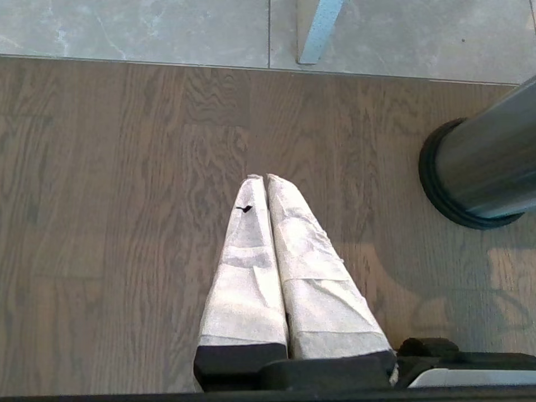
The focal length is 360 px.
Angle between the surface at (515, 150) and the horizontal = 88 deg
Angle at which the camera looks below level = 74 deg
